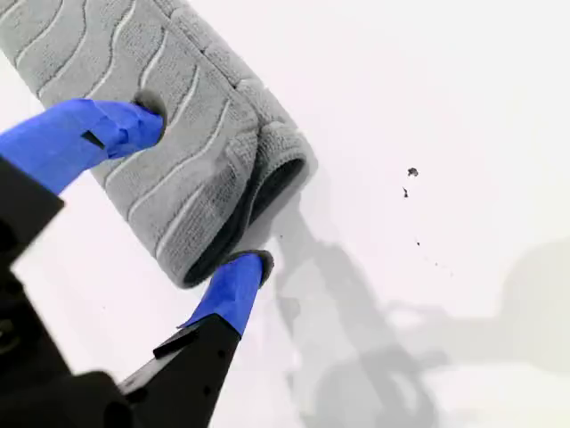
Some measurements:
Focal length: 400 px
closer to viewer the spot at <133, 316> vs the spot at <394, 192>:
the spot at <394, 192>
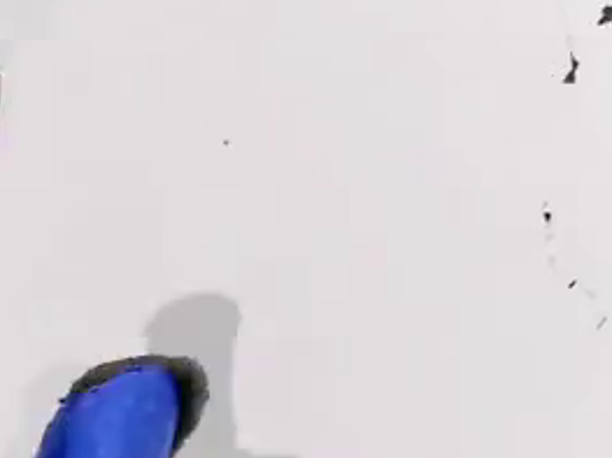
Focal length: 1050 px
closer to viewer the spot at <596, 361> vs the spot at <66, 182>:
the spot at <596, 361>
